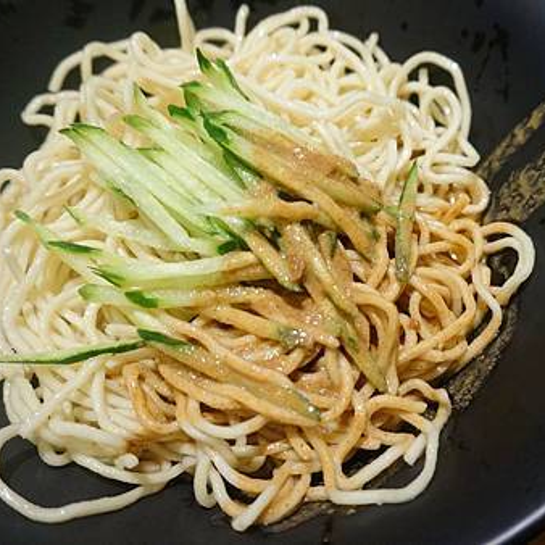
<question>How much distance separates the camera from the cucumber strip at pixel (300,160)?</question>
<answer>Close to 269 mm.</answer>
